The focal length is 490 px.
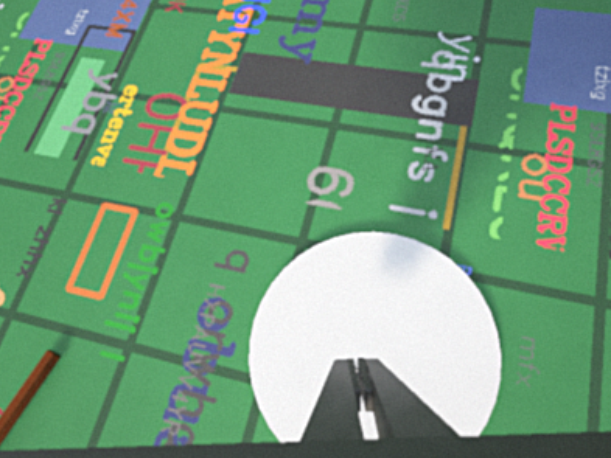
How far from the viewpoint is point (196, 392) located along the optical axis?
18.7 centimetres

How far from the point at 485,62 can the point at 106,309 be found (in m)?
0.199

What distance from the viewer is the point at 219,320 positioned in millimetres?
196

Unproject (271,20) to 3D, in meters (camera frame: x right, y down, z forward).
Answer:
(-0.018, -0.106, 0.249)

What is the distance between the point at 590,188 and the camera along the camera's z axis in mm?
193

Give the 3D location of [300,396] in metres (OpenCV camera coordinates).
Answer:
(-0.002, 0.061, 0.177)

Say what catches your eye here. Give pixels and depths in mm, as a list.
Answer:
- coaster [375, 317]: 183 mm

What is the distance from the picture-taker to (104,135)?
0.779 feet

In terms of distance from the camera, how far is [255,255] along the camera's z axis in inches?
8.02

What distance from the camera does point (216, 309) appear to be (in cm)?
19.8

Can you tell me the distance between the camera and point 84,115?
0.244m

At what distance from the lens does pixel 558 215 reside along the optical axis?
0.628 feet
